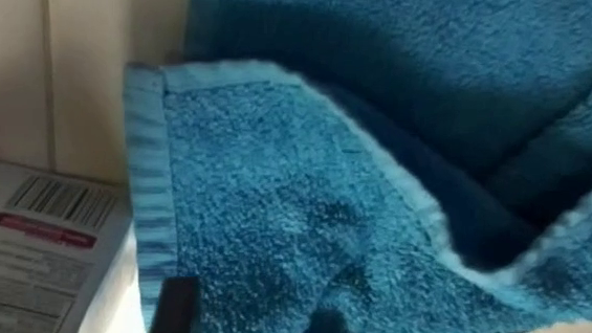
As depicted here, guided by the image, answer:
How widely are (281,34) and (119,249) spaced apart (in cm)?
8.6

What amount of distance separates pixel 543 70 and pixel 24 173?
178 mm

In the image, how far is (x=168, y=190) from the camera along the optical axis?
245mm

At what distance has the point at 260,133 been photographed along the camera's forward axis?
24.4 centimetres

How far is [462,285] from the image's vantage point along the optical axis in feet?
0.848

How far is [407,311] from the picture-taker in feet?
0.868

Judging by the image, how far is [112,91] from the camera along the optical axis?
0.262m

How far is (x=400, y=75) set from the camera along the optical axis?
0.822 ft

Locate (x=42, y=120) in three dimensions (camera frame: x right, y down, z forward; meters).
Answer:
(-0.089, -0.016, 0.268)

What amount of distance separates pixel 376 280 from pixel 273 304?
3.6cm

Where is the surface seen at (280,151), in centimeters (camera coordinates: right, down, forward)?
(-0.5, -0.5, 24.6)

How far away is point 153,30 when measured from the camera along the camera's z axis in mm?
253

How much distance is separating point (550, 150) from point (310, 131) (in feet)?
0.252

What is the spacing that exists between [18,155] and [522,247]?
0.177m

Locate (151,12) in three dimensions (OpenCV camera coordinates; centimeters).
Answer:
(-4.7, -5.0, 25.1)

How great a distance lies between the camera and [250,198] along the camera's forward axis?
0.826ft

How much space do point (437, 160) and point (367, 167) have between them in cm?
2.2

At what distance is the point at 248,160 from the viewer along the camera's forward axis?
0.247 meters
